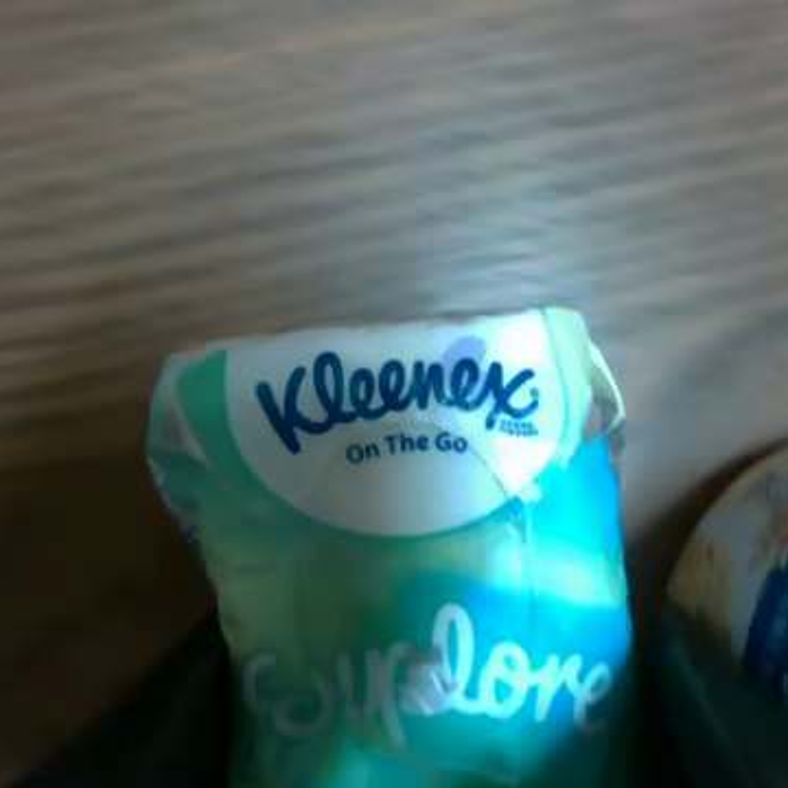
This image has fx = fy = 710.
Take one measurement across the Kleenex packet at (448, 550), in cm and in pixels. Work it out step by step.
True size ≈ 4.3 cm
Opposite edges: (202, 556), (622, 546)
Size in the image = √((622 − 202)² + (556 − 546)²) = 420 px
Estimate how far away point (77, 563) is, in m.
0.100
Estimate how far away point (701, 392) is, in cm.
11.0
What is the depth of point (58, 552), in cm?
9.9
